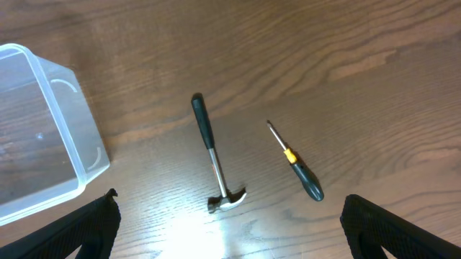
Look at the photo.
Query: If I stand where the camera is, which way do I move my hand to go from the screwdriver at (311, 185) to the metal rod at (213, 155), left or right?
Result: left
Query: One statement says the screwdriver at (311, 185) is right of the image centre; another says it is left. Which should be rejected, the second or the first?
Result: the second
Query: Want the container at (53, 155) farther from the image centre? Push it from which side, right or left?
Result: right
